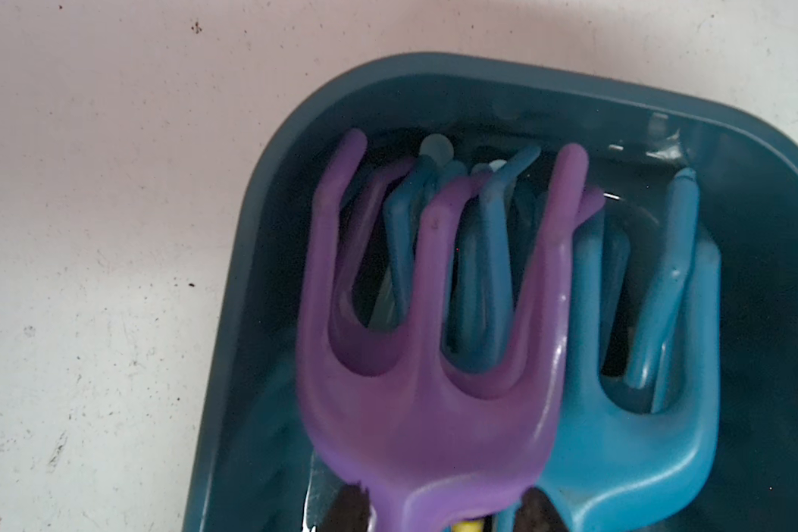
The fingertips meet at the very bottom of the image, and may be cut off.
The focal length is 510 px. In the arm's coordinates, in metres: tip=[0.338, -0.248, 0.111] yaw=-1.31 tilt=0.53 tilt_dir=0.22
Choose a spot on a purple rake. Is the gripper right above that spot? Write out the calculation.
Purple rake: pixel (431, 411)
Going straight down, the gripper lands at: (433, 449)
Gap right in the picture ≈ -0.001 m
Gap up in the picture ≈ 0.009 m
Picture right, in the arm's axes = (cos(yaw), sin(yaw)) = (cos(-1.31), sin(-1.31)) = (0.258, -0.966)
Picture up, in the arm's axes = (-sin(yaw), cos(yaw)) = (0.966, 0.258)
Move = gap right × picture right + gap up × picture up = -0.001 × (0.258, -0.966) + 0.009 × (0.966, 0.258) = (0.008, 0.003) m
Goal = tip + move = (0.338, -0.248) + (0.008, 0.003) = (0.346, -0.245) m
Distance to move = √(0.008² + 0.003²) = 0.009 m
Lined up (within 0.02 m)? 0.009 < 0.02, so yes
